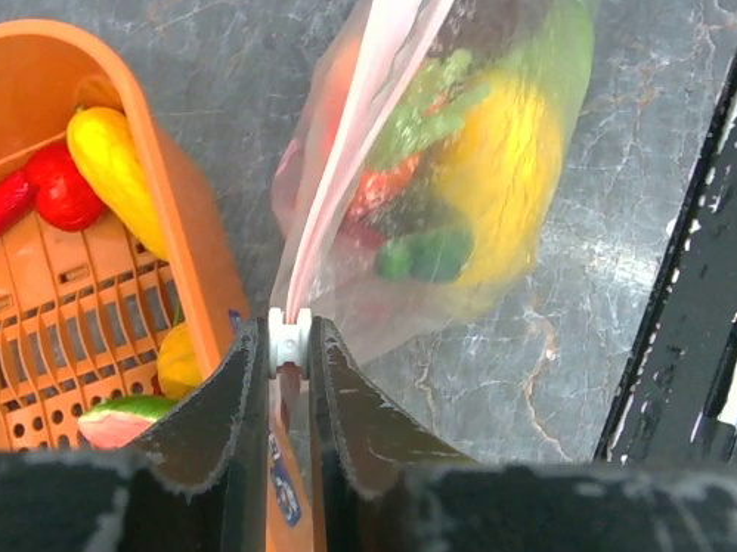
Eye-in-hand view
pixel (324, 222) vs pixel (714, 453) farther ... pixel (714, 453)
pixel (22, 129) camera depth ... 38.1 cm
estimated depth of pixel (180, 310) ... 42.4 cm
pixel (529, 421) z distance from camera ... 41.3 cm
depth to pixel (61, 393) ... 42.8 cm
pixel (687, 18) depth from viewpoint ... 43.2 cm
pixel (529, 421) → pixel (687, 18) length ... 28.1 cm
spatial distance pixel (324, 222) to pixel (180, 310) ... 30.3 cm
